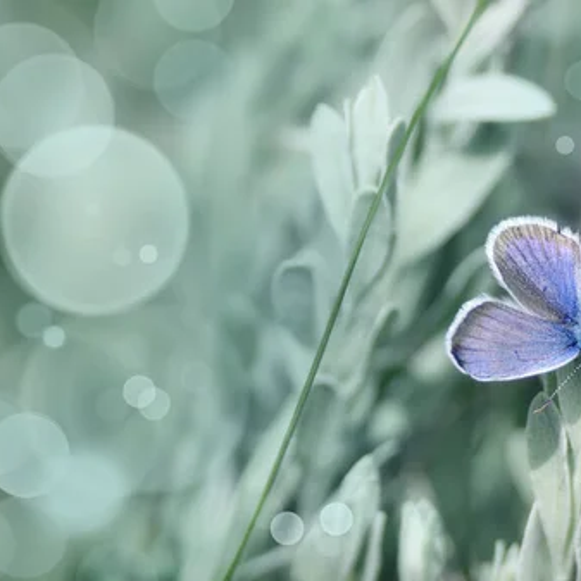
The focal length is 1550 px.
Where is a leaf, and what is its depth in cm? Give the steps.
Location: (550, 476)
Edges: (540, 393), (561, 571)
Apparent size = sqrt((561 - 540)^2 + (571 - 393)^2) = 179 px
True size: about 1.7 cm
Depth = focal length * true size / apparent size = 1550 * 1.7 / 179 = 14.7 cm
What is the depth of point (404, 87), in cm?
16.9
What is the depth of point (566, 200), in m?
0.175
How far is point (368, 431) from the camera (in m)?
0.167
